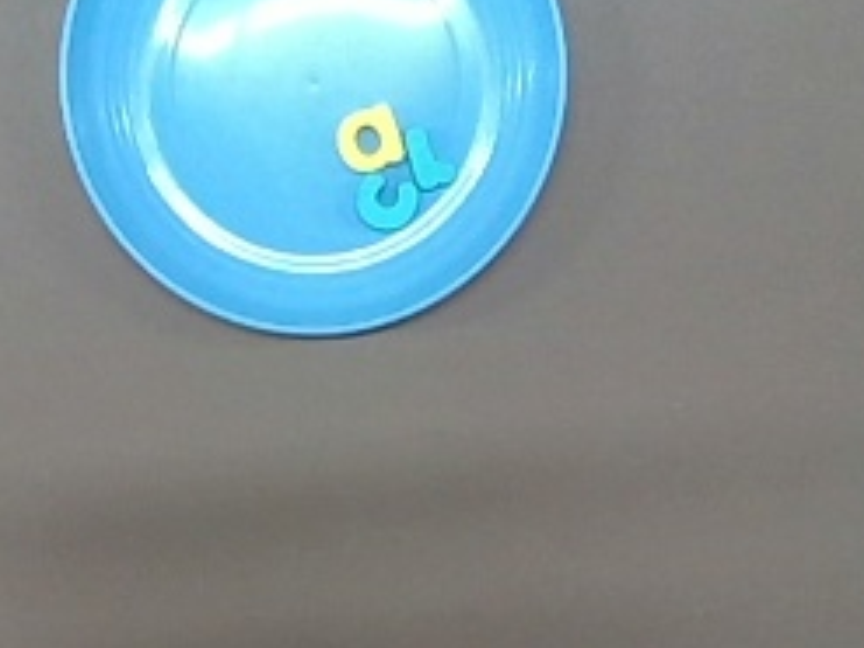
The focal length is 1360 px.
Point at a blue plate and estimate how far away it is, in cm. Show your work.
Location: (232, 47)
Edge pixels: (61, 75), (564, 75)
Size in pixels = 564 - 61 = 503 px
Actual size ≈ 19.8 cm
Distance from the camera = focal length × actual size / size in pixels = 1360 × 19.8 / 503 = 53.5 cm
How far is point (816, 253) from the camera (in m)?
0.561
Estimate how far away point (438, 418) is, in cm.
57.7
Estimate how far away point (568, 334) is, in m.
0.569
